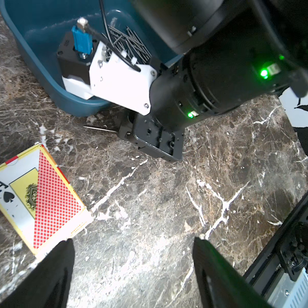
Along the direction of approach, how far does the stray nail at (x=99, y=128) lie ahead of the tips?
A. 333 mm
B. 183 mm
B
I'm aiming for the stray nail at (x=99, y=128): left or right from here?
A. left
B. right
A
